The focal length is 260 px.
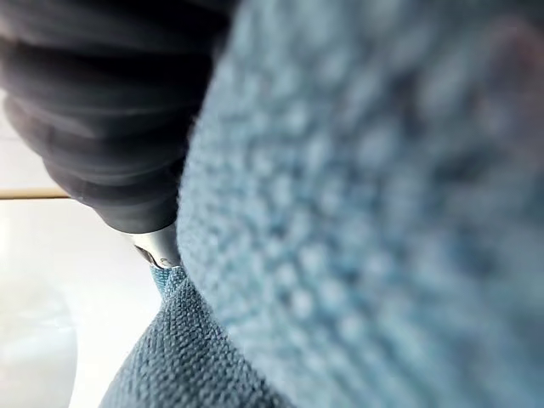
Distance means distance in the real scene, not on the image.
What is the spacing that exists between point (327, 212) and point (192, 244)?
24 millimetres

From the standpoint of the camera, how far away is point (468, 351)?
0.03 metres

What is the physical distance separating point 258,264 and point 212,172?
0.054 feet

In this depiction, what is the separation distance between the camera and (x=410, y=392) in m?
0.03

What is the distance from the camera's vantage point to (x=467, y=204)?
0.086 feet

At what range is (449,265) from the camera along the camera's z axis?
27 millimetres

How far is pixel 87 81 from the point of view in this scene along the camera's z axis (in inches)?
1.57

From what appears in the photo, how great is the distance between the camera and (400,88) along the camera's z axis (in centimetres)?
2.9

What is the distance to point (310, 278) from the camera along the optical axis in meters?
0.03

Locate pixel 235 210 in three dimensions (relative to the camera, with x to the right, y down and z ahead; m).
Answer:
(-0.005, -0.001, 0.040)

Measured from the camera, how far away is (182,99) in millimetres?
45

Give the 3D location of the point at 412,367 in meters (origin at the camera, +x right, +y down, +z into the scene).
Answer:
(0.016, 0.017, 0.028)

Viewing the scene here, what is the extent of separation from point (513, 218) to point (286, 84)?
29 millimetres

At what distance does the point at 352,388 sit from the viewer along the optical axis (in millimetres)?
31

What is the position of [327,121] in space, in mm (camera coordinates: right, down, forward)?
(8, -12, 32)

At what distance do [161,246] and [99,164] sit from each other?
39 mm

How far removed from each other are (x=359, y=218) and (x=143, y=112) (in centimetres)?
3.9

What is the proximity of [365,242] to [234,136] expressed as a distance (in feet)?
0.08
